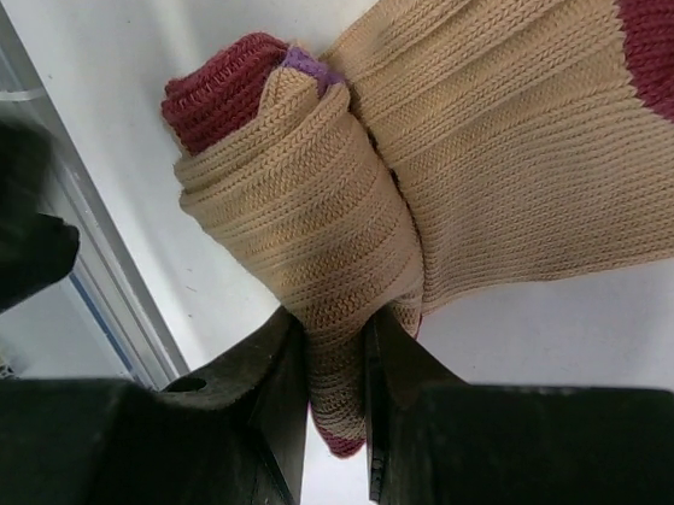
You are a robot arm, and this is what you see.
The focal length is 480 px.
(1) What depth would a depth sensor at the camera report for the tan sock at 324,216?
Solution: 10.2 centimetres.
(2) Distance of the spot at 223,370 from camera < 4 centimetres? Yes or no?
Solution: No.
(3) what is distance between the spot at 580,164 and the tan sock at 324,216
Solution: 5.3 centimetres.
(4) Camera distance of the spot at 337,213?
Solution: 10.2 centimetres.
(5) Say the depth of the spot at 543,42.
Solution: 8.2 centimetres.
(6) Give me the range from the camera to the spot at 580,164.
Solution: 9.2 centimetres.
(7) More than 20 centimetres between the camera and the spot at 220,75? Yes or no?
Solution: No.
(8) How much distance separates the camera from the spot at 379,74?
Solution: 10.2 centimetres.
